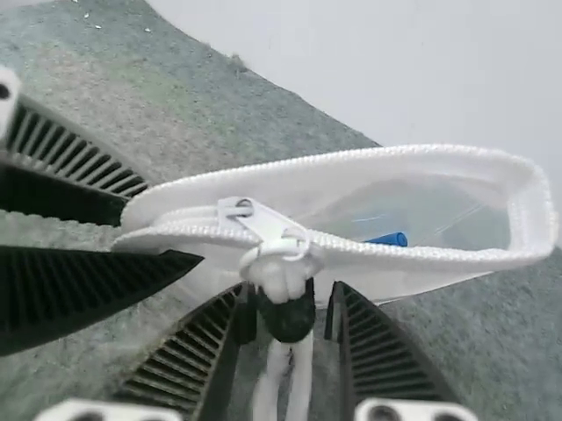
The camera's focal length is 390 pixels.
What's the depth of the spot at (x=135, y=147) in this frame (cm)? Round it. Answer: 39 centimetres
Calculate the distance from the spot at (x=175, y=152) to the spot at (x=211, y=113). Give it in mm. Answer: 77 millimetres
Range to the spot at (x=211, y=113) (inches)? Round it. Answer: 17 inches
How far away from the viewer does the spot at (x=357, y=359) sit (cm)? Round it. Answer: 9 centimetres
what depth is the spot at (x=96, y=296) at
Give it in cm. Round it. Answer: 11 centimetres
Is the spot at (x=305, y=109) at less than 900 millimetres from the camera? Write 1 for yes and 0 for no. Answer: 1
